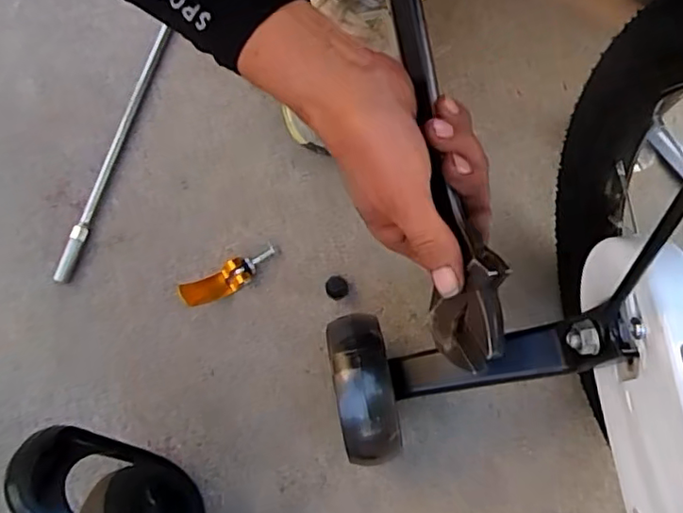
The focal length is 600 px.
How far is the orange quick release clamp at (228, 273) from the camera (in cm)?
48.6
